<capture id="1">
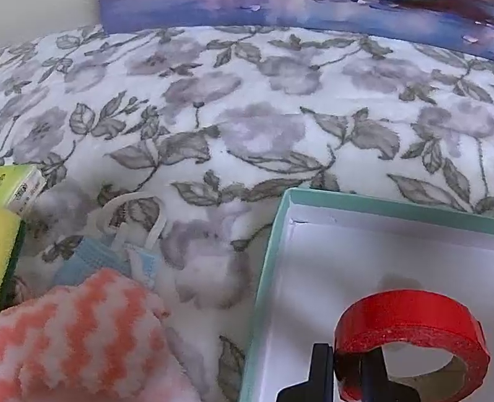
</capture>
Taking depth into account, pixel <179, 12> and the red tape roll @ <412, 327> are 15.5 inches apart.
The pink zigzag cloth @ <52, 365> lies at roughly 4.7 inches from the camera.
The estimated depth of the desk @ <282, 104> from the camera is 11.5 inches.
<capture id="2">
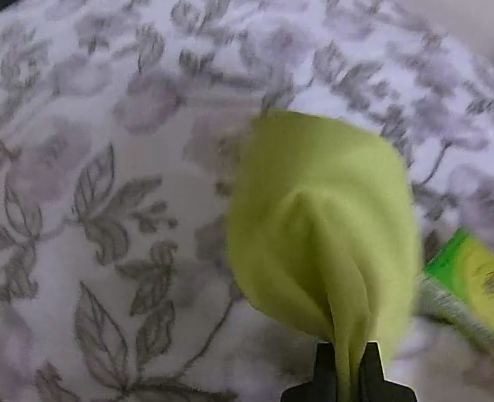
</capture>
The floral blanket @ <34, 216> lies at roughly 8.2 inches from the camera.
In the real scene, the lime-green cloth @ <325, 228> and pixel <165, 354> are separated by 4.0 inches, point to point.
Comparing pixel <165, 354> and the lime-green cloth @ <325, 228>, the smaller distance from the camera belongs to the lime-green cloth @ <325, 228>.
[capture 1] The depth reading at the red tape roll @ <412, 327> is 3.8 inches.
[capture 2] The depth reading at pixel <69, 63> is 11.2 inches.
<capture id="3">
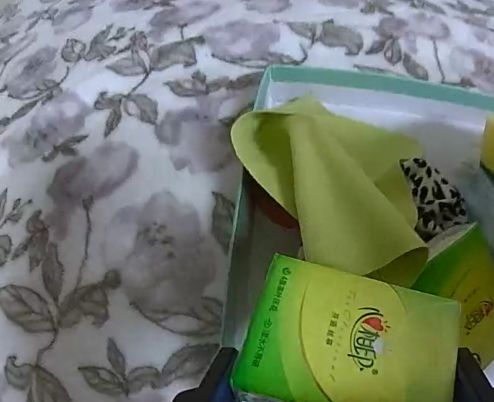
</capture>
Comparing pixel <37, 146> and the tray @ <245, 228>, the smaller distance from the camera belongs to the tray @ <245, 228>.
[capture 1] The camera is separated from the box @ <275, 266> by 7.9 inches.
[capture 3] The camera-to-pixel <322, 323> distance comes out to 3.8 inches.
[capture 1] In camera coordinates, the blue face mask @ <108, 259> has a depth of 7.8 inches.
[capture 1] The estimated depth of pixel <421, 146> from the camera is 9.9 inches.
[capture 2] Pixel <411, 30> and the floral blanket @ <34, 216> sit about 14.7 inches from each other.
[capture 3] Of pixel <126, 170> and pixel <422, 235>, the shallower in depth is pixel <422, 235>.
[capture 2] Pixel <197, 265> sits 7.7 inches from the camera.
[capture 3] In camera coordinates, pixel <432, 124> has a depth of 9.3 inches.
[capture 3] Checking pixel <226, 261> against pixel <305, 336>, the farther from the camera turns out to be pixel <226, 261>.
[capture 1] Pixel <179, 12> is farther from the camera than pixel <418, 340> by 11.0 inches.
